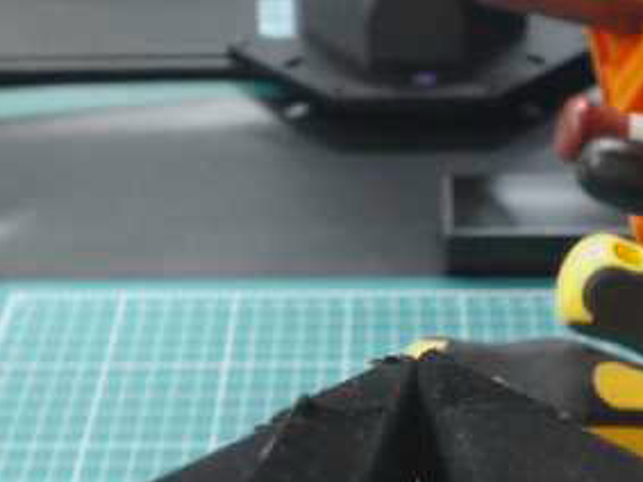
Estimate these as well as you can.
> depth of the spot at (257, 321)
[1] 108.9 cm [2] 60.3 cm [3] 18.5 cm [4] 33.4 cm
2
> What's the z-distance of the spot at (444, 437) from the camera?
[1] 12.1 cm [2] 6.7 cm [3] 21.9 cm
1
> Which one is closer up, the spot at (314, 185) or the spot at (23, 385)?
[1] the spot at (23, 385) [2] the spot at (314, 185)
1
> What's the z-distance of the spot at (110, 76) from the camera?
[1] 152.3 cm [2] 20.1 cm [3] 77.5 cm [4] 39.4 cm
3
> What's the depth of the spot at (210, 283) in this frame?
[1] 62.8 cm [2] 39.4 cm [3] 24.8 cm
1
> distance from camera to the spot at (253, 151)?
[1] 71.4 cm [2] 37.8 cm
1
